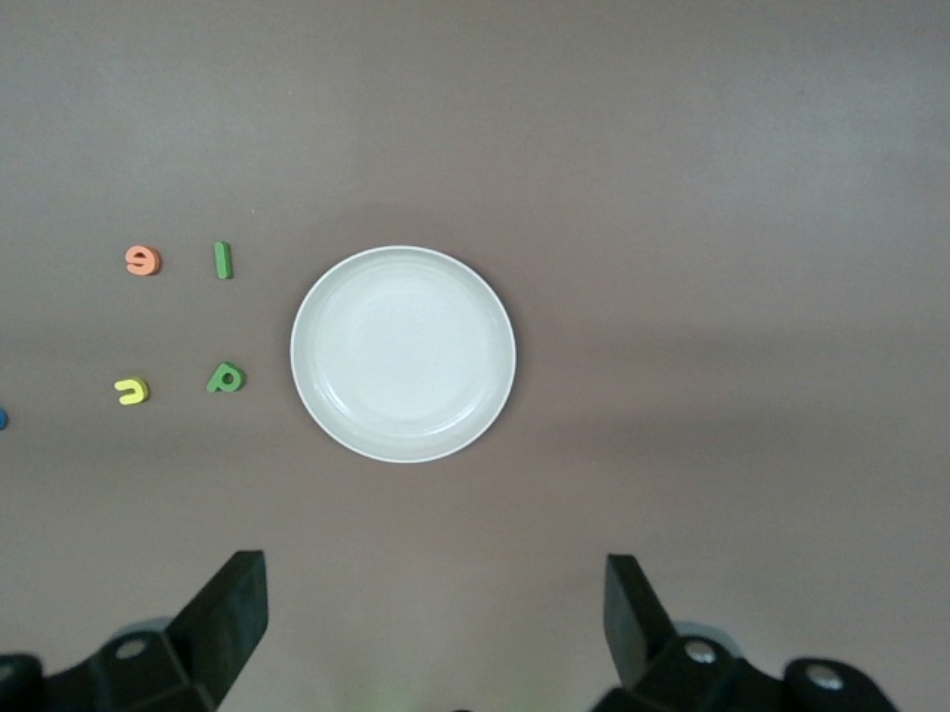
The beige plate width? I'd estimate 7.9 in.
